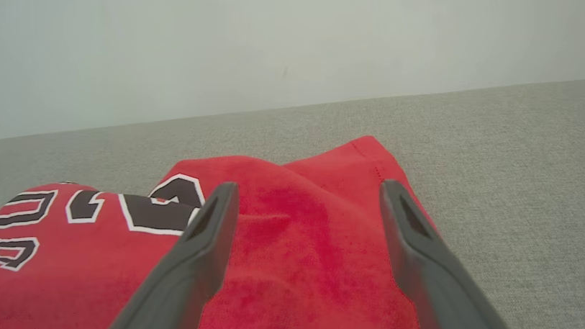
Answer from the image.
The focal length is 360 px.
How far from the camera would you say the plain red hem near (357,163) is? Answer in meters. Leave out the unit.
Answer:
0.255
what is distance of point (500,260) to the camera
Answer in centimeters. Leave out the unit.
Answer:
18.2
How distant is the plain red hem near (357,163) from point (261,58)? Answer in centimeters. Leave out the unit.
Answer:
38.5
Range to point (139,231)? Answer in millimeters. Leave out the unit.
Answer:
182
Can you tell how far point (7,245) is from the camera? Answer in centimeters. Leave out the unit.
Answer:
19.7
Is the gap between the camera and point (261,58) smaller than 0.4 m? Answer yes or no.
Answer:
No.
